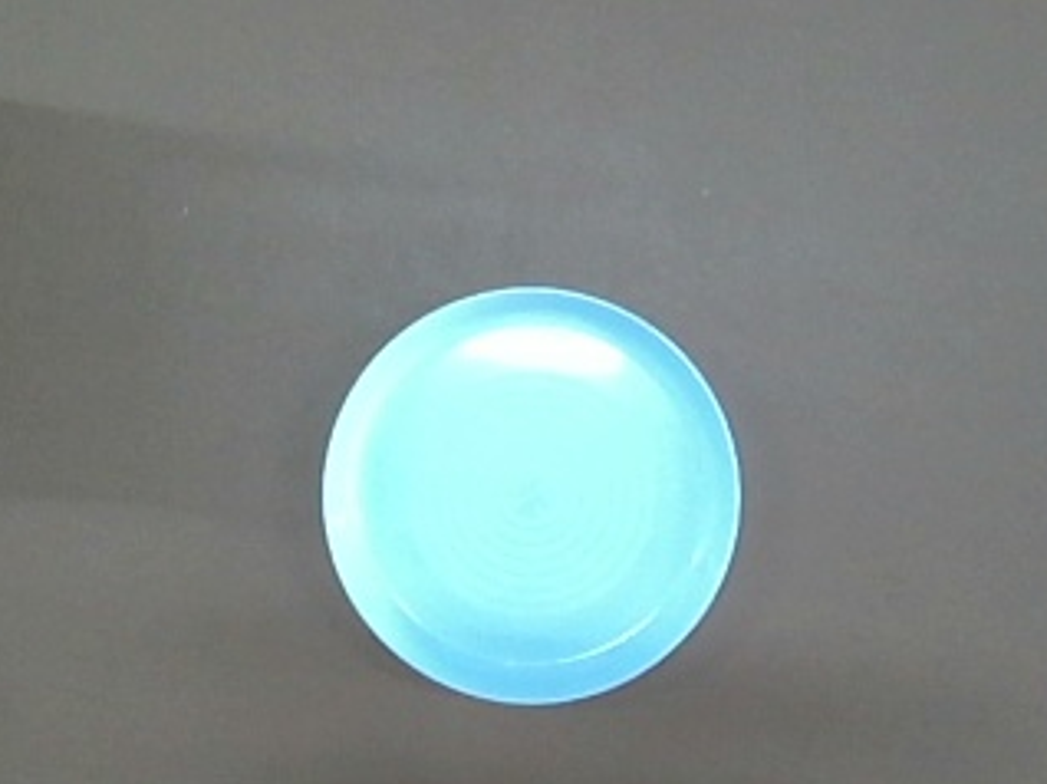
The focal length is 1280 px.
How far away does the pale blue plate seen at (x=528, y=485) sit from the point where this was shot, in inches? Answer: Somewhere near 22.9 in.
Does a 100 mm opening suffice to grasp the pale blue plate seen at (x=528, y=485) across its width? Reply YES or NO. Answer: NO
